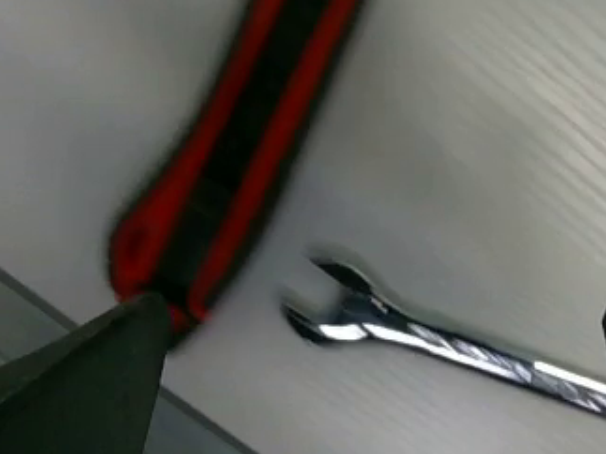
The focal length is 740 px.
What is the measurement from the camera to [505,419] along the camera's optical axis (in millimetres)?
229

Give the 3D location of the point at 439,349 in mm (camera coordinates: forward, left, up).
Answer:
(225, -42, -38)

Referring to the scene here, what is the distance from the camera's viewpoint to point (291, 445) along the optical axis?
0.796 feet

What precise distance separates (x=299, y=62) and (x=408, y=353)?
9.5 cm

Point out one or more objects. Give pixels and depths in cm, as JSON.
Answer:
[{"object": "red-handled knife", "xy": [263, 105], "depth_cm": 20.2}, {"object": "silver open-end wrench", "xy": [441, 344], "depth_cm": 22.4}]

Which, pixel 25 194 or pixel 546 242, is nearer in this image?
pixel 546 242

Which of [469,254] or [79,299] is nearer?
[469,254]

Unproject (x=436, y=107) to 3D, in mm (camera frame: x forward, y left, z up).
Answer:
(212, -39, 35)

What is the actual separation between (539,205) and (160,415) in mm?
139

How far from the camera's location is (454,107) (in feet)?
0.691

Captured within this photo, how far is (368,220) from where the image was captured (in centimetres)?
22.2

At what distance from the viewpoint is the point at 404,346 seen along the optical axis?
22.7cm

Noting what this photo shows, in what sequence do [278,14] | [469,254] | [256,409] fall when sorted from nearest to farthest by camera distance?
[278,14], [469,254], [256,409]

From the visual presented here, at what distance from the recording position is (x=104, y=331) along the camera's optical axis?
0.125 metres

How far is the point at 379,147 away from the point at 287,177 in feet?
0.093

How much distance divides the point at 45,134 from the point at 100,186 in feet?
0.074

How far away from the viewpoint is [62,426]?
10.8 cm

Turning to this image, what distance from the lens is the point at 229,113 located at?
204 millimetres
